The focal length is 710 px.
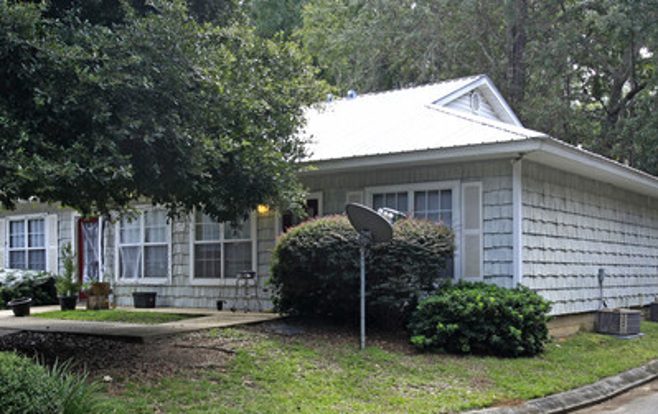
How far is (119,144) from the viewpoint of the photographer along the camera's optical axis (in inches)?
256

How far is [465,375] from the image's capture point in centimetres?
862

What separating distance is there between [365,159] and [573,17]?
43.4 ft

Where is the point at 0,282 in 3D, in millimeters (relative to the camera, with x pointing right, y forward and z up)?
(-7878, 16463, -1818)

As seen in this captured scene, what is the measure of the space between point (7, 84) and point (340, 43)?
1954 cm

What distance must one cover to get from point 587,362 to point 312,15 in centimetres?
2076

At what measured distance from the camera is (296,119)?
9.34m

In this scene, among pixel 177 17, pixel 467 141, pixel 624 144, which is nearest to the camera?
pixel 177 17

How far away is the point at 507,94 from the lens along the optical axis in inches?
916

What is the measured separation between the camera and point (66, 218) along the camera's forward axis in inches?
671

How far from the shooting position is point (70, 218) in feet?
55.5

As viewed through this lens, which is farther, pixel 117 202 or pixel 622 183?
pixel 622 183

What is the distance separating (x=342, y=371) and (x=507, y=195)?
4446 millimetres

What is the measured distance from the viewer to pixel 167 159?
6.85 m

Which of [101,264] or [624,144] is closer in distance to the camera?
[101,264]

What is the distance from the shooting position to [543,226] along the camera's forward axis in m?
11.9

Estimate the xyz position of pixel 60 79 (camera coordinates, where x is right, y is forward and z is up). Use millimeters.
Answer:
(-2365, 6144, 1115)

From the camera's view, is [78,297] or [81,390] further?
[78,297]

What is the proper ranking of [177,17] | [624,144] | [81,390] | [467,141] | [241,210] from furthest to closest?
1. [624,144]
2. [467,141]
3. [241,210]
4. [177,17]
5. [81,390]

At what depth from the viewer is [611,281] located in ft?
47.7

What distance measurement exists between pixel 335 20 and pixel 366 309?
18.9 metres

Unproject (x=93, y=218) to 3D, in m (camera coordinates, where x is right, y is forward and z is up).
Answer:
(-5.28, 15.53, -0.26)

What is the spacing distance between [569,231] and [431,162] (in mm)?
3154
